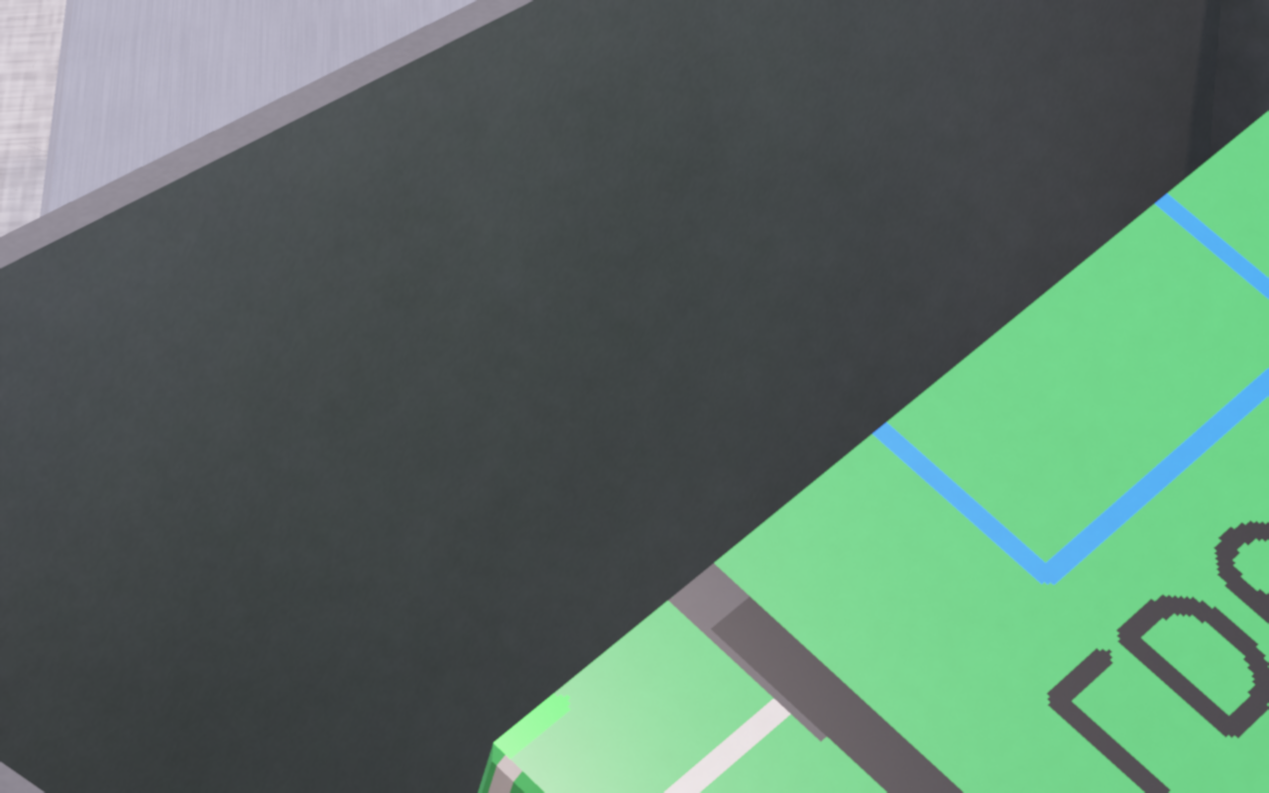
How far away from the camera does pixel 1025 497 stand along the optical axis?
30.1 centimetres

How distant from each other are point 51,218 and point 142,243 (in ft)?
0.034

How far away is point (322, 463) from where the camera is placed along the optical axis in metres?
0.402

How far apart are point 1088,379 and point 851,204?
151 mm

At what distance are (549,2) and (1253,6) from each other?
0.454 ft

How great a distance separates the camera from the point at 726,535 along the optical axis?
0.466 m

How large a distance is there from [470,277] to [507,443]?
0.025 meters

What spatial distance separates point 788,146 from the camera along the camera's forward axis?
0.444 m

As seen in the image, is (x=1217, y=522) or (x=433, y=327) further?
(x=433, y=327)

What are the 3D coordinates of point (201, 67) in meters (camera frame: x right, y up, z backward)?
(-0.087, 0.066, -0.740)

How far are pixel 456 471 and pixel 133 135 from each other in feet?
1.027

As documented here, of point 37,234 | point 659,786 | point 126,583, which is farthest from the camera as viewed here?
point 126,583

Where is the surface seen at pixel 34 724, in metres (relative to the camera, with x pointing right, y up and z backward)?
(-0.063, -0.034, -0.384)

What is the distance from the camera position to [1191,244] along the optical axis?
1.049 feet

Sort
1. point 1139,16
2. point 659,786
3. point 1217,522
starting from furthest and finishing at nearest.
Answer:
point 1139,16 > point 1217,522 > point 659,786

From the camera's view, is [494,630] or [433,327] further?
[494,630]

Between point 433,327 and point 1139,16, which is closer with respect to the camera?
point 433,327

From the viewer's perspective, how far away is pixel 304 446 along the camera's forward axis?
0.399 metres

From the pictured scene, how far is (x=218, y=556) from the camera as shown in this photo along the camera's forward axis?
15.57 inches

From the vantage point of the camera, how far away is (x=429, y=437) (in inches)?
16.32

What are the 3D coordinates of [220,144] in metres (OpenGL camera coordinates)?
(-0.042, 0.026, -0.375)

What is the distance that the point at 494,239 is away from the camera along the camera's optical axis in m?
0.409
